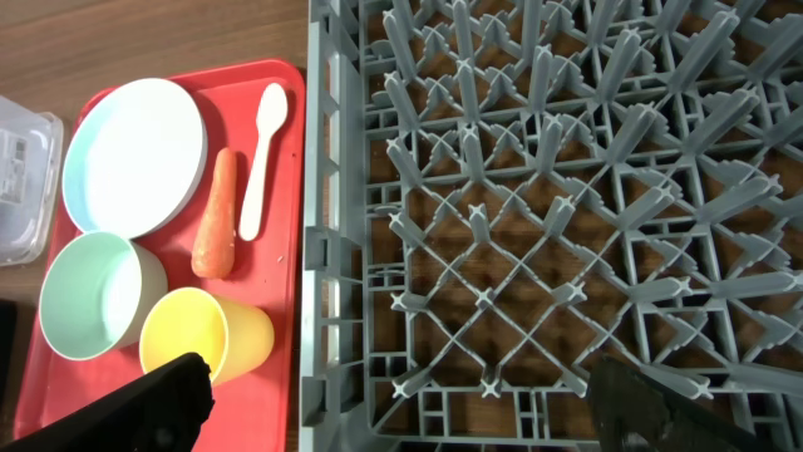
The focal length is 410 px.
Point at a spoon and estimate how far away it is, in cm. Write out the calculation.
Pixel: (271, 113)
Edge pixels: (242, 238), (278, 85)
Size in the image = sqrt((278 - 242)^2 + (238 - 85)^2) = 157 px
Physical size ≈ 15.7 cm
Distance = focal length * physical size / size in the image = 410 * 15.7 / 157 = 41.0 cm
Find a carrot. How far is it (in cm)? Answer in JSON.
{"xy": [213, 249], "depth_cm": 36.7}
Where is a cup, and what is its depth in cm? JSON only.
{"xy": [104, 286], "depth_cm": 41.7}
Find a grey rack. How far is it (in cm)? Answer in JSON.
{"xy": [648, 111], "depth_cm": 25.4}
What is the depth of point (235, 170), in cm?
40.3
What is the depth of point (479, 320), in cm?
31.8
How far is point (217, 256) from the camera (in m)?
0.368
